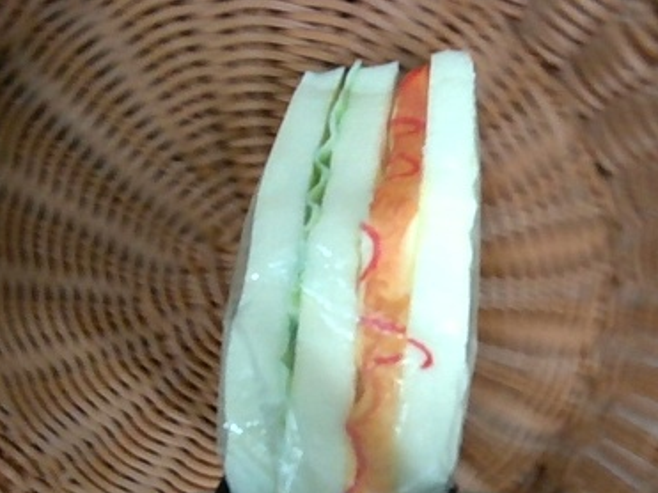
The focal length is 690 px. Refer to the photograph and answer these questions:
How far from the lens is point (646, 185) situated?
0.191m

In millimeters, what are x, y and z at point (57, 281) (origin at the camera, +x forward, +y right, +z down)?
(236, -88, 11)

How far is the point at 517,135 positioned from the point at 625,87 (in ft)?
0.114

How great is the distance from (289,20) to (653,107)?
0.359 feet

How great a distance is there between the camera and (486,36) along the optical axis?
0.667 ft

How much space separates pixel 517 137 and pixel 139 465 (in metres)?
0.168

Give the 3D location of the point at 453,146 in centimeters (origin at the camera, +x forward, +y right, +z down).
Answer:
(14.3, 2.6, -2.1)

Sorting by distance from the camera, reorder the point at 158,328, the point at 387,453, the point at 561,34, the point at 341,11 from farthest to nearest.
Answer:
the point at 158,328 → the point at 341,11 → the point at 561,34 → the point at 387,453

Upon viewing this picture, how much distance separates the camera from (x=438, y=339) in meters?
0.128

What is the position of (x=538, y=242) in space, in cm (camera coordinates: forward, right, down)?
(21.1, 6.6, -0.1)

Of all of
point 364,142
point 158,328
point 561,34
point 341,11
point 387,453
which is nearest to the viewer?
point 387,453

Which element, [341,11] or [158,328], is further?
[158,328]

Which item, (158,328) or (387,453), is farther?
(158,328)

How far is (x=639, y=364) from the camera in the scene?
0.199 m

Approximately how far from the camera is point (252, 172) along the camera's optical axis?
0.737 ft

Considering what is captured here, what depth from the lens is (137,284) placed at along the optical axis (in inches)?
9.22

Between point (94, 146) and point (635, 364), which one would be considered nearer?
point (635, 364)

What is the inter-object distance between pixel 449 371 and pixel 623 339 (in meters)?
0.104

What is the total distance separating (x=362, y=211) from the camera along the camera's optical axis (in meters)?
0.137

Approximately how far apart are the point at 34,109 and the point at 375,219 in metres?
0.141

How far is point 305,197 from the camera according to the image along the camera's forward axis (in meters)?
0.143

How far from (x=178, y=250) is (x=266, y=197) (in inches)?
3.66

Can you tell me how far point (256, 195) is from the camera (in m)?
0.151
